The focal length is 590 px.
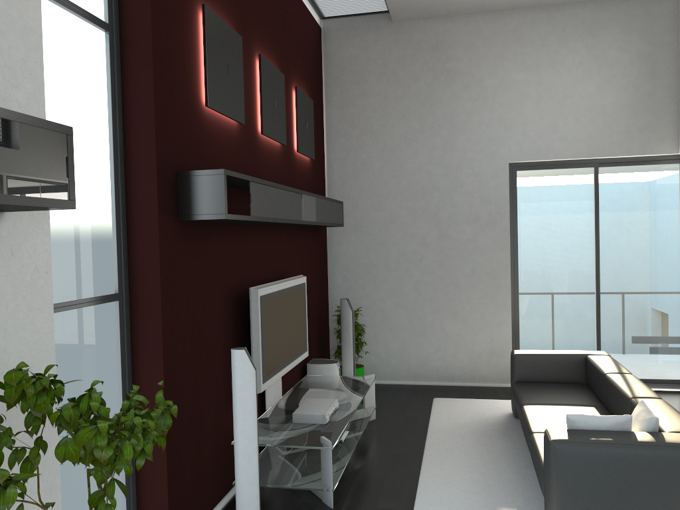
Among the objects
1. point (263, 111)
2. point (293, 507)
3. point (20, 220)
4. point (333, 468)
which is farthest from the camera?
point (263, 111)

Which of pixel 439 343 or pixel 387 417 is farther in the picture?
pixel 439 343

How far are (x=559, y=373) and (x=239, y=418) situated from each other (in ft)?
11.2

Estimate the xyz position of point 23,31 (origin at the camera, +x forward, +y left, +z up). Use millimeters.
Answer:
(2343, 1259, 889)

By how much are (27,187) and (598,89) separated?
6.53 metres

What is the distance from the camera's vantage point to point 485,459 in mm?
4807

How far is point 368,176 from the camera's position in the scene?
290 inches

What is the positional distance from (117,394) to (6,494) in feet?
6.94

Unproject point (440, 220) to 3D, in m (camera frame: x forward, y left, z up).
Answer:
(7.21, -1.23, 0.42)

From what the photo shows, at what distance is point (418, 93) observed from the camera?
722 cm

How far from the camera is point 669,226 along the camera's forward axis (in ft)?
22.3

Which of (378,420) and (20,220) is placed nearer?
(20,220)

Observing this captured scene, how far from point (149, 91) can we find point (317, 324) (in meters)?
4.10

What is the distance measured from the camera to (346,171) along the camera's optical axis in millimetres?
7430

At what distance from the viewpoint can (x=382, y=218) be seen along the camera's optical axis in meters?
7.36

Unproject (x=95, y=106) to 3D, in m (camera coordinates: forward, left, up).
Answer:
(3.15, 1.31, 0.79)

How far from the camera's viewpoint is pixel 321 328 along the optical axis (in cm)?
711

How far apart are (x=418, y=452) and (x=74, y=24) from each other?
405cm

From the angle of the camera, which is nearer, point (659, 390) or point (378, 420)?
point (378, 420)

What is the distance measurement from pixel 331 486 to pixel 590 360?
2.87 m

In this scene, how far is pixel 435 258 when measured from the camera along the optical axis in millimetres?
7240

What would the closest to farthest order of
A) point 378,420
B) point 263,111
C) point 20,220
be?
point 20,220 → point 263,111 → point 378,420

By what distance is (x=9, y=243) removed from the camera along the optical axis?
2248 millimetres
